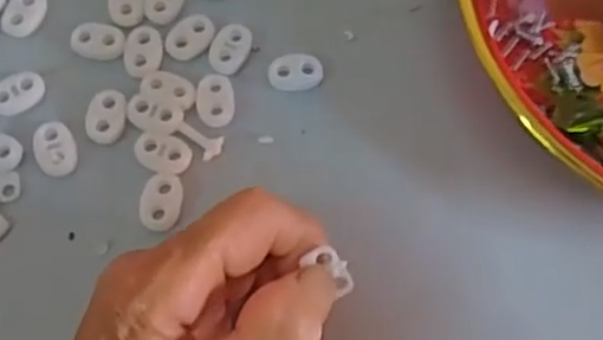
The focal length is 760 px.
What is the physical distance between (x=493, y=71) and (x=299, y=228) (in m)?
0.10

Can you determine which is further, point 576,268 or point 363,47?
point 363,47

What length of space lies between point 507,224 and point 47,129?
0.18m

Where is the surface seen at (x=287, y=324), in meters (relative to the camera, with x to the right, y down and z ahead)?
(-0.004, 0.042, 0.211)

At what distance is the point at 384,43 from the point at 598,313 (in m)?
0.13

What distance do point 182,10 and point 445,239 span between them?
14.2 cm

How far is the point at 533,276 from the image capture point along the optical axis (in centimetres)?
28.5

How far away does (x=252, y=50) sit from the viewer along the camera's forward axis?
0.31 meters

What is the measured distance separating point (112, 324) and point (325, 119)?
0.423 ft

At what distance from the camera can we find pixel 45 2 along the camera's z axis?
12.37 inches

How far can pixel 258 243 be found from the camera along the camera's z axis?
0.23m

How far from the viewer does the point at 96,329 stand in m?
0.21

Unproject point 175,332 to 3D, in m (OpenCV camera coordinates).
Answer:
(-0.035, 0.045, 0.214)

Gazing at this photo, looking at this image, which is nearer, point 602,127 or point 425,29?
point 602,127

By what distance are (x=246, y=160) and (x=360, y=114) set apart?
0.05m

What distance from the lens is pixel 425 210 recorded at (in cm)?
29.0

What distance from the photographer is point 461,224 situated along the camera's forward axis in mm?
289

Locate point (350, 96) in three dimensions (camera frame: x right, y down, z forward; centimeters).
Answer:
(2.0, -3.0, 30.6)

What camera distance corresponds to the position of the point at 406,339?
0.28m

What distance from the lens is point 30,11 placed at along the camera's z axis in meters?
0.31
